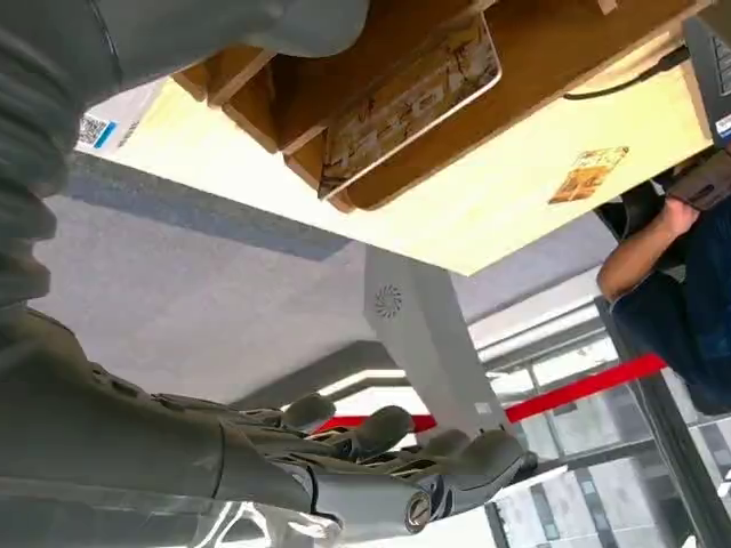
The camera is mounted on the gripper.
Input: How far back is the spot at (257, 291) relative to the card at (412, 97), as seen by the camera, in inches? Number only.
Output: 81.3
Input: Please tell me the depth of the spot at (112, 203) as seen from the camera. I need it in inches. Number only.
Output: 59.4
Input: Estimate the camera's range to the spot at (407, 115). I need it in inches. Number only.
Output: 5.0
